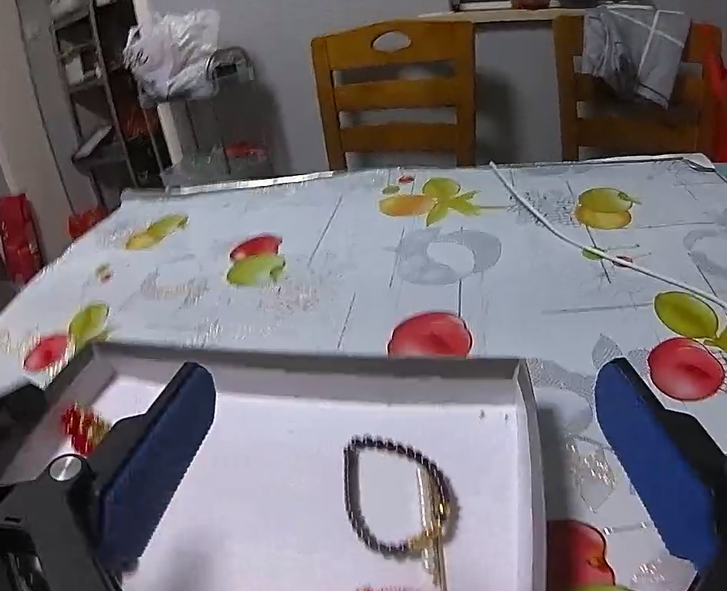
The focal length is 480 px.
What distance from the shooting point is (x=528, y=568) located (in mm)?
154

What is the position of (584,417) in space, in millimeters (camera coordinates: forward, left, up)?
(234, -119, -70)

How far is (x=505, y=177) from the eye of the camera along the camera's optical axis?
1.617 feet

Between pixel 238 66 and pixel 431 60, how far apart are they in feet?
1.670

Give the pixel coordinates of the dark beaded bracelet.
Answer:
(398, 491)

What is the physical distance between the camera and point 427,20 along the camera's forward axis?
97.1cm

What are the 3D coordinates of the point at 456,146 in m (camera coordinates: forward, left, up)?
(1.089, -0.223, 0.356)

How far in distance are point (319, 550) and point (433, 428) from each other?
0.293 feet

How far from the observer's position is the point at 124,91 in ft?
6.897

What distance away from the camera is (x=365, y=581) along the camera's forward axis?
7.19 inches

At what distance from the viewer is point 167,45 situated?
99.6 centimetres

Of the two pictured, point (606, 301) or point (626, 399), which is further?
point (606, 301)

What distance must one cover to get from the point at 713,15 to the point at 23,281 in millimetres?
2907

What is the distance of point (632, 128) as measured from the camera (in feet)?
3.027

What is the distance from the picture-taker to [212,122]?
1.371 m

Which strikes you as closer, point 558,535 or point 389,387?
point 558,535

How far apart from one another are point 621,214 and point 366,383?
0.300 meters

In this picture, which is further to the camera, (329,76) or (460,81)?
(329,76)
